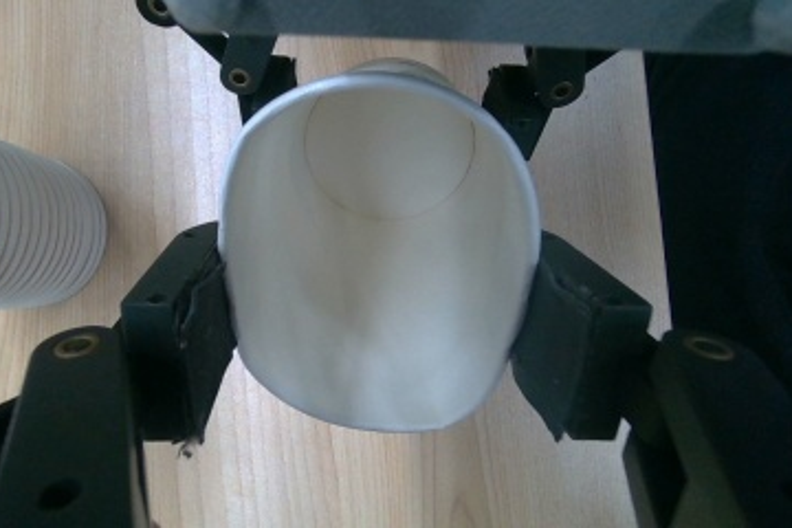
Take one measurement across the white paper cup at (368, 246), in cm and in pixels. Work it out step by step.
Real size ≈ 6.1 cm
Edges: (221, 246), (537, 246)
Apparent size = 537 - 221 = 316 px
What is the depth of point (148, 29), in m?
0.234
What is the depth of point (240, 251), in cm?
10.0
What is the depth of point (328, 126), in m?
0.141
